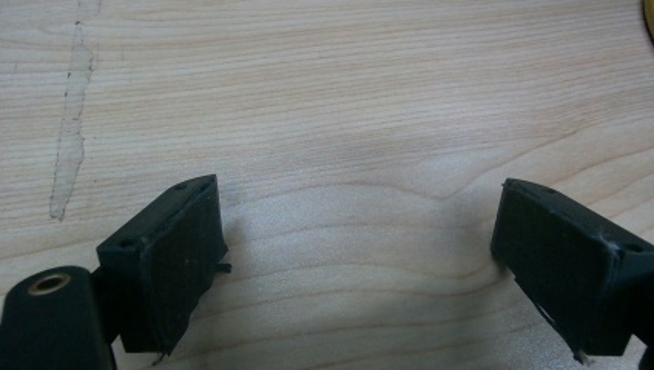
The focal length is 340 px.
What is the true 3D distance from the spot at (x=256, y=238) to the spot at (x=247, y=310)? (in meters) 0.023 m or so.
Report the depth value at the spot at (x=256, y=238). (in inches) I'd say 4.4 in.
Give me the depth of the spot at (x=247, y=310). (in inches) Roughly 4.1 in from the viewpoint.
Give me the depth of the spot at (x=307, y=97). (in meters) Approximately 0.135 m.
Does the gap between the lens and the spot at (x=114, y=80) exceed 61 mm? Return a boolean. true
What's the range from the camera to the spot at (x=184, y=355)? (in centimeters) The spot at (x=184, y=355) sits about 9.9 cm away.
